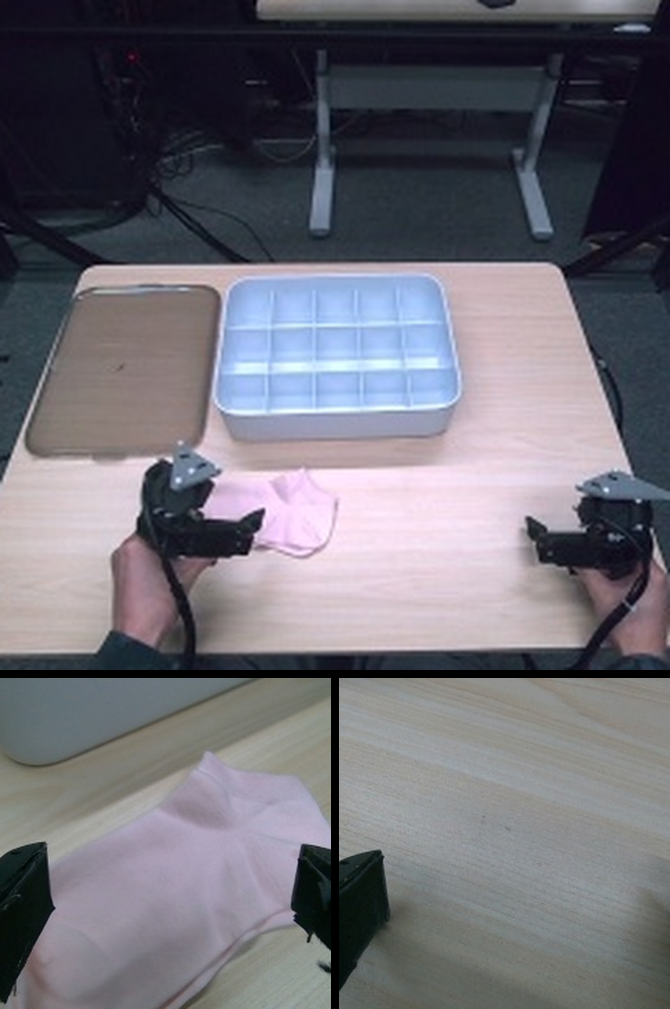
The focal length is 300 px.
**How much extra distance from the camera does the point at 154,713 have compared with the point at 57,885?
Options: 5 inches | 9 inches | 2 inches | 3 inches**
2 inches

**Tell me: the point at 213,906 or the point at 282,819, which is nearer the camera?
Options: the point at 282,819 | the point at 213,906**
the point at 213,906

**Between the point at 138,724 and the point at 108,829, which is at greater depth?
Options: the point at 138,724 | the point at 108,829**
the point at 138,724

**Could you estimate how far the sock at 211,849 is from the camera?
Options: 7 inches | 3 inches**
7 inches

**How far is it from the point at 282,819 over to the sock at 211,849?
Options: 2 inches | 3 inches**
2 inches

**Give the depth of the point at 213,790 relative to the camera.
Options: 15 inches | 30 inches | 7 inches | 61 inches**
7 inches

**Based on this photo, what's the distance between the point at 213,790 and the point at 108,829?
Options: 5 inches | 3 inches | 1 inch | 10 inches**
3 inches

